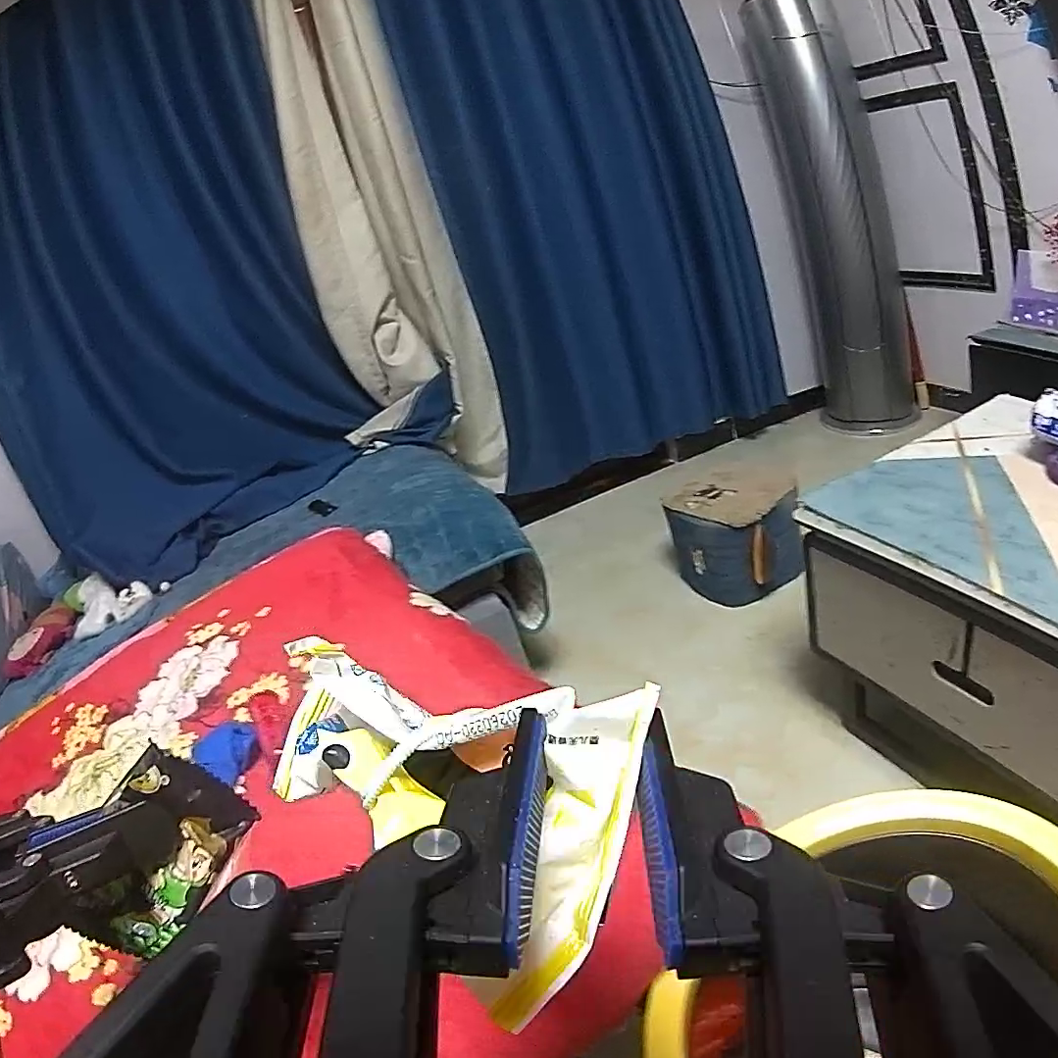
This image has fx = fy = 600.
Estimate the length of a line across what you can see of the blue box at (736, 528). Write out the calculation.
Real size ≈ 33.0 cm
Endpoints: (722, 470), (755, 601)
Apparent size = √((755 - 722)² + (601 - 470)²) = 135 px
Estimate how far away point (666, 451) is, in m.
2.246
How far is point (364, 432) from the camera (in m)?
1.637
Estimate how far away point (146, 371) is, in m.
1.332
